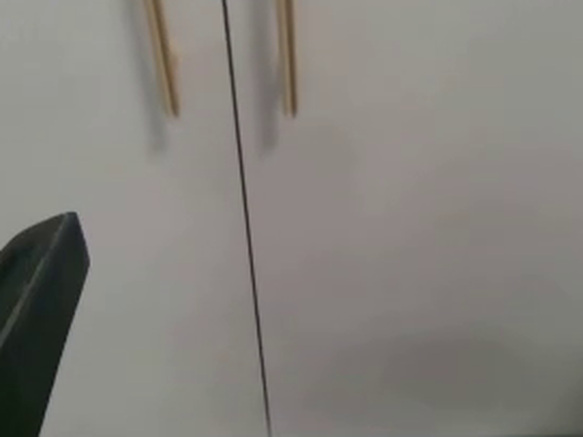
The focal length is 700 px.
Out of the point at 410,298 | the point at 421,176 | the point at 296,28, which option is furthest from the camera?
the point at 410,298

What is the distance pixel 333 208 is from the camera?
1.794ft

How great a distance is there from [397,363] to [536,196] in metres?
0.221

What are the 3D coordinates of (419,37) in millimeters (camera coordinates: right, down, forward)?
(82, -117, 457)

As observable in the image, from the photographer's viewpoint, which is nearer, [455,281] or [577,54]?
[577,54]

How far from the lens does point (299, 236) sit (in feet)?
1.850

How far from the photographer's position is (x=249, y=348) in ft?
2.131

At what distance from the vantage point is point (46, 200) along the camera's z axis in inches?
21.08

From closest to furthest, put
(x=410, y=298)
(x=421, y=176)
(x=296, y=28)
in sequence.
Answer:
(x=296, y=28) → (x=421, y=176) → (x=410, y=298)

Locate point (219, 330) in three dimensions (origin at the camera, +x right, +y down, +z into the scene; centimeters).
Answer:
(-6.6, 10.3, 63.3)

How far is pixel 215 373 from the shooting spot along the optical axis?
26.56 inches

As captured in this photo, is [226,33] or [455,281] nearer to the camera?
[226,33]

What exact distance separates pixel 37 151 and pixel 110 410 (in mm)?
320

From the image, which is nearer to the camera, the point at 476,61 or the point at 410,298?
the point at 476,61

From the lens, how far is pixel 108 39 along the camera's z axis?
0.454 meters

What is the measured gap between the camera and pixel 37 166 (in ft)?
1.691

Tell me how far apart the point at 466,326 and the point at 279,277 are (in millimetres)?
185

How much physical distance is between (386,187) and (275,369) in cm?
23.7

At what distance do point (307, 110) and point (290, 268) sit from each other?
152 millimetres

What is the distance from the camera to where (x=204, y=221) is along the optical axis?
1.809 ft

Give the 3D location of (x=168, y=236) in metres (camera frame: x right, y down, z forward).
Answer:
(-0.099, 0.015, 0.561)

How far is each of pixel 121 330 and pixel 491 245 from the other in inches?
13.23

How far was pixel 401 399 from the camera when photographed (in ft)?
2.330
